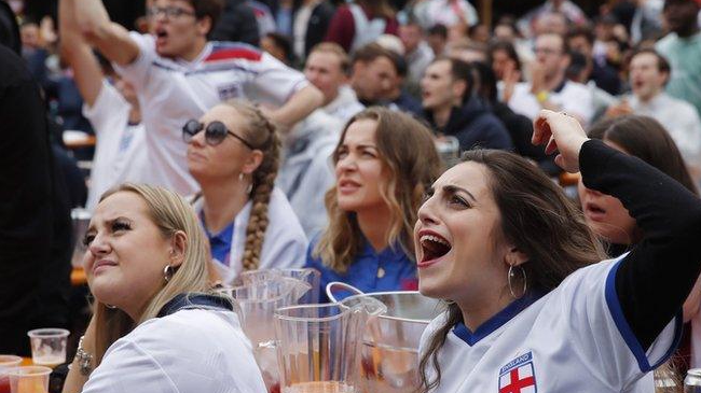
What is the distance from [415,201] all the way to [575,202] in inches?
116

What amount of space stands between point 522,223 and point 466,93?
30.6 feet

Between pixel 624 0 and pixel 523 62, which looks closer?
pixel 523 62

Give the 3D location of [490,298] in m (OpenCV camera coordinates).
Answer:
(0.25, 0.18, 4.60)

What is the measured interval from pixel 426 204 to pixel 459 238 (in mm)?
160

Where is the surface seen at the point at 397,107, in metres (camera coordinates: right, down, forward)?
(0.26, -0.49, 13.94)

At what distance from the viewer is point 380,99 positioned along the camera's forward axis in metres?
14.2

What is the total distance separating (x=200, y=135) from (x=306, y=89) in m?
2.39

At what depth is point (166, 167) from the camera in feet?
33.3

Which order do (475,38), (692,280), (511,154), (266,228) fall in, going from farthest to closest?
(475,38) → (266,228) → (511,154) → (692,280)

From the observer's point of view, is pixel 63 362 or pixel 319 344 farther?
pixel 63 362

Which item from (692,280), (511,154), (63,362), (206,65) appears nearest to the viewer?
(692,280)

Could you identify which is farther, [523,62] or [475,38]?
[475,38]

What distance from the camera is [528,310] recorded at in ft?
14.6

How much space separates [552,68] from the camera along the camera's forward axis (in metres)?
17.8

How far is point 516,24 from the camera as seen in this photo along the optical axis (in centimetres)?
3791

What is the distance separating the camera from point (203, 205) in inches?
339

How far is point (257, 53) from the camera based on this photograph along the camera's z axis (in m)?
10.8

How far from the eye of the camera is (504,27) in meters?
29.2

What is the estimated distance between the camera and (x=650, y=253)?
3.98 metres

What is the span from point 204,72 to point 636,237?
4463 millimetres

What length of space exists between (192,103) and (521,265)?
18.1 ft

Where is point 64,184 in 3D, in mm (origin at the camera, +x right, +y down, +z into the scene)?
(-950, -39, 8502)
